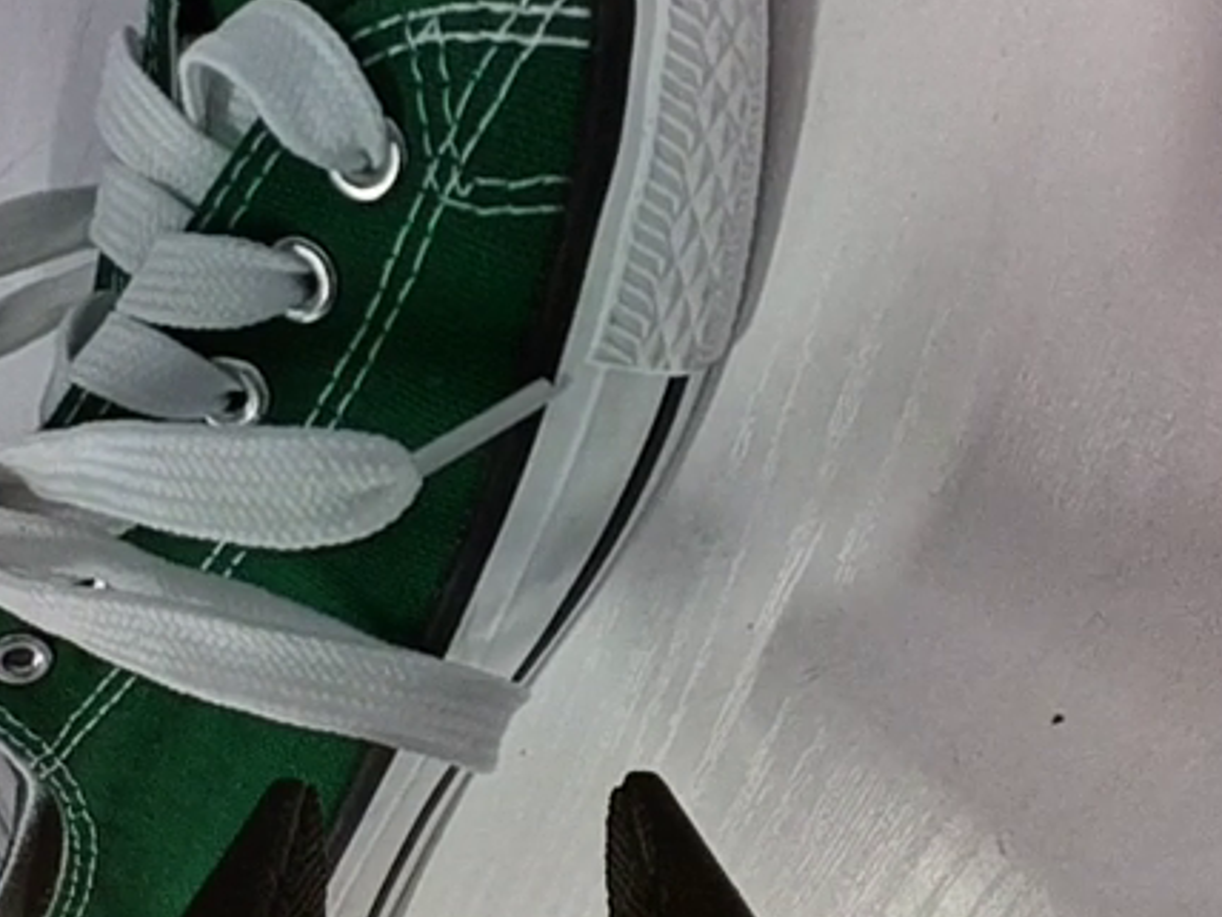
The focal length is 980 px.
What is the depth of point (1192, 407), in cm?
7.6
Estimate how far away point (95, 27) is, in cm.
23.8
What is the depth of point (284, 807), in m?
0.08
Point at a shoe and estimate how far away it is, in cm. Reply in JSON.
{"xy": [389, 298], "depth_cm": 10.4}
